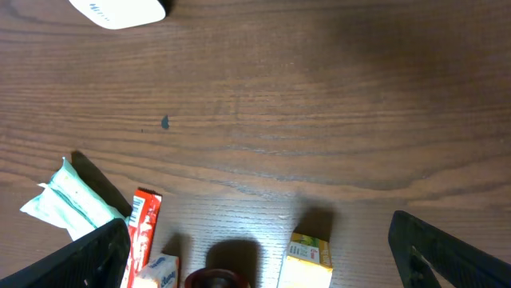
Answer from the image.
How far ahead, along the approach direction, is the package @ (306, 269) from the gripper fingers (m)? Leave out the unit. -> 0.076
To get the tool pointing straight at the package @ (306, 269), which way do I go and by how much (m)? Leave out the unit. Count right and down as positive. -> [0.043, 0.108]
How far is it, along the gripper's heading, from the fingertips to the red snack packet @ (146, 200) (m)? Leave out the unit. -> 0.171
